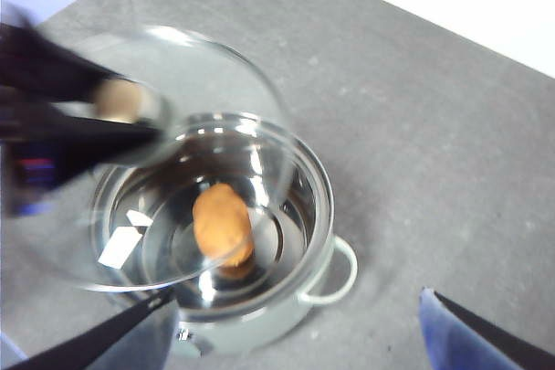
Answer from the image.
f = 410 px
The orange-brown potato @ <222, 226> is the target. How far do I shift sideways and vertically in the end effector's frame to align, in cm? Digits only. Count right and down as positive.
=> -7.9, 8.9
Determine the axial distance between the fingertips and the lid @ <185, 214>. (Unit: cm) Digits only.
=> 34.2
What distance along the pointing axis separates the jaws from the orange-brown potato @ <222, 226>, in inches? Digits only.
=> 10.9
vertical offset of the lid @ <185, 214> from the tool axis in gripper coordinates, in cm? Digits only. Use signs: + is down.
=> 10.0
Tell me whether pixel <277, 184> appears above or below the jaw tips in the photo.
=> above
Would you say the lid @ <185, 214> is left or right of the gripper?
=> left
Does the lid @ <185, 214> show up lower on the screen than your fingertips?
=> no
